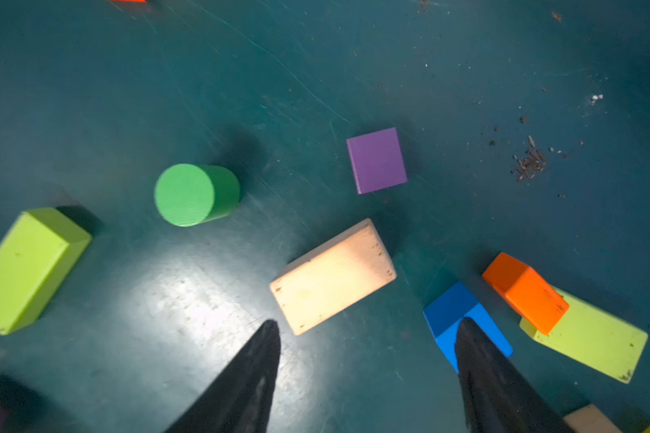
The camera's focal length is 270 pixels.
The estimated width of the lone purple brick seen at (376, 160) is 2.8 cm.
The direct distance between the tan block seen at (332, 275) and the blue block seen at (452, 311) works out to 7.0 cm.
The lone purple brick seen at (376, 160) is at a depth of 15.0 cm.
